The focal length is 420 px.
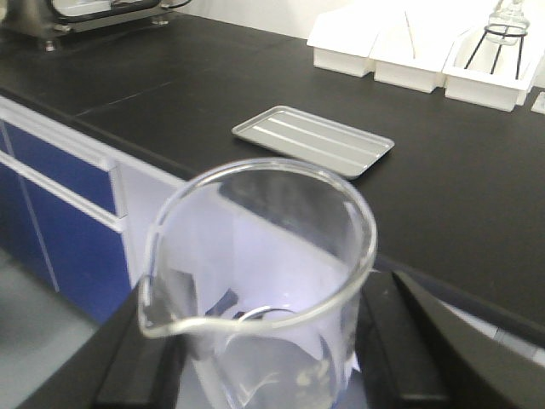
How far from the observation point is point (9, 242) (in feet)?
4.503

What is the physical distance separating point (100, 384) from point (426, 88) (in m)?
0.940

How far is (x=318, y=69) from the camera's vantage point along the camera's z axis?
1.024 metres

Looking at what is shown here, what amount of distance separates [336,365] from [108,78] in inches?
36.98

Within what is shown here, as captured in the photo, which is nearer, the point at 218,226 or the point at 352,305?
the point at 352,305

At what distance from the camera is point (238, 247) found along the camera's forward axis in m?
0.126

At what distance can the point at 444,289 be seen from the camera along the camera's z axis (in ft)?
1.457

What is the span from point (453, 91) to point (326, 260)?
33.85 inches

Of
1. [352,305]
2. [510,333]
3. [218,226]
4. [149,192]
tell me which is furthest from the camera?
[149,192]

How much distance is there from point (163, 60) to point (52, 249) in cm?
60.7

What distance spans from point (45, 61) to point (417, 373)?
1.136 m

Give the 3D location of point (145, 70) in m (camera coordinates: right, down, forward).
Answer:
(-0.295, -0.276, 0.973)

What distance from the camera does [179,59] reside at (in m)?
1.053

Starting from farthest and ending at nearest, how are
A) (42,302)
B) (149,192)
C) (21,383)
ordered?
(42,302) > (21,383) > (149,192)

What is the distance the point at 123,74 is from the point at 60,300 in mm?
855

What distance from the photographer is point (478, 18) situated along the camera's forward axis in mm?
980

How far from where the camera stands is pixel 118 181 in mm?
823

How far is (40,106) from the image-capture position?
79.9 cm

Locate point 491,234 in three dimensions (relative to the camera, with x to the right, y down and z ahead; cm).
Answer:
(26.6, 5.5, 51.6)

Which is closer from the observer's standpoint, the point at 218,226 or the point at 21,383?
the point at 218,226

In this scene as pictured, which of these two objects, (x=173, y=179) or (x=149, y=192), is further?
(x=149, y=192)

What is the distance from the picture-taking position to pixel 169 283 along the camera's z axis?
10.4 cm

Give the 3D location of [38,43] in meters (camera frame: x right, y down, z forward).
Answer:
(-0.595, -0.374, 1.076)
